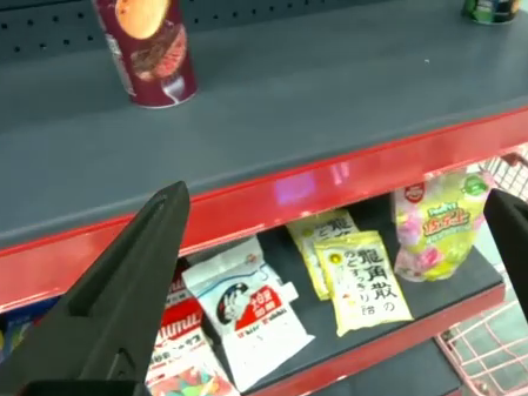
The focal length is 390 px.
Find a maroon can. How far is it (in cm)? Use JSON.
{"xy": [140, 22], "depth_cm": 29.9}
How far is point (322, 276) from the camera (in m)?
0.696
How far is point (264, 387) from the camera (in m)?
0.586
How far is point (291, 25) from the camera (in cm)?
49.8
